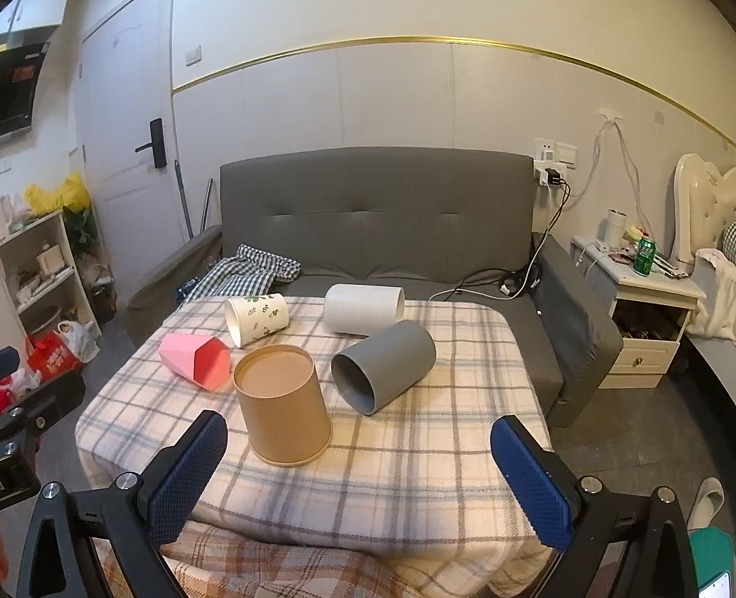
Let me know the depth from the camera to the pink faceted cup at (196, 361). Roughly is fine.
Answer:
33 centimeters
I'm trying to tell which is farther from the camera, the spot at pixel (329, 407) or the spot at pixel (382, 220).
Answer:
The spot at pixel (382, 220)
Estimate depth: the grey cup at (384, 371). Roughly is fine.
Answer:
30 centimeters
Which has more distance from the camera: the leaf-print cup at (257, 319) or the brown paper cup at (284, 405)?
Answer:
The leaf-print cup
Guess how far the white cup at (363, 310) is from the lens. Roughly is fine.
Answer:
41 centimeters
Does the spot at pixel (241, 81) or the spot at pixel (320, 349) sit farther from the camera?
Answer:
The spot at pixel (241, 81)
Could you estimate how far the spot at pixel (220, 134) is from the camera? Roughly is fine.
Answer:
110 centimeters
